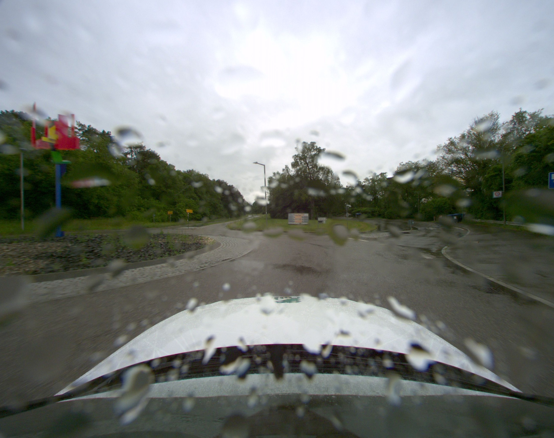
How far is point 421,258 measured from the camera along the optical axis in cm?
807

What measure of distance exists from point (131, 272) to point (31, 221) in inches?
1260

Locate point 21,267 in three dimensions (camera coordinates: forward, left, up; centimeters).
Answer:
(550, 688, -130)

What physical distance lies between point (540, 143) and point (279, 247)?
668 inches

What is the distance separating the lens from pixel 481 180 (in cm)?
2801

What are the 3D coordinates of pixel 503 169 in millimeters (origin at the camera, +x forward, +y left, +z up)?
(20793, -22332, 4767)

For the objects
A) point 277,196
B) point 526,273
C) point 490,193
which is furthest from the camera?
point 277,196

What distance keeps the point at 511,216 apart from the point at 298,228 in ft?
76.3

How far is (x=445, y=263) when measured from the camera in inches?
275

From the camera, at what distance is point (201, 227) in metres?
34.1

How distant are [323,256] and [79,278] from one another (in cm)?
748

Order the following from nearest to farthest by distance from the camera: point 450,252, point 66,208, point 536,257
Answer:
point 536,257 < point 450,252 < point 66,208

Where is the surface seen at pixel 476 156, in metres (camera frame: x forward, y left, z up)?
(26.13, -24.70, 7.67)

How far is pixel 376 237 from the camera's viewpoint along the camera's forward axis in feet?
48.3

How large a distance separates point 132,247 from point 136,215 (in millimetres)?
35198

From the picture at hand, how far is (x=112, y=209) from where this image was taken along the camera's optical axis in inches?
1495

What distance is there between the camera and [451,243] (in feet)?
36.1

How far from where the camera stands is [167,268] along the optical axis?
618 cm

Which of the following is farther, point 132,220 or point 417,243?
point 132,220

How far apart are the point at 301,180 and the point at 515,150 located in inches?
1656

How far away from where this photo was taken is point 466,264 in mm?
6474

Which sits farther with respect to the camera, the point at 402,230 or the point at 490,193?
the point at 490,193

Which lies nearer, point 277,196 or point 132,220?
point 132,220
